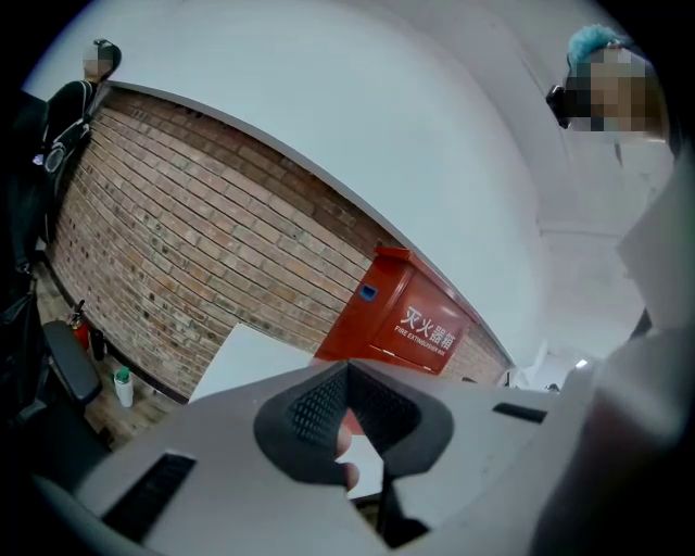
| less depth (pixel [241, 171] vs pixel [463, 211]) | pixel [241, 171] |
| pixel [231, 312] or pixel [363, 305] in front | pixel [363, 305] |
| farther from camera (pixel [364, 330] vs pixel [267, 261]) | pixel [267, 261] |
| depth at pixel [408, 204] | 63 cm |
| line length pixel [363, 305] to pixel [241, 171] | 71 cm |
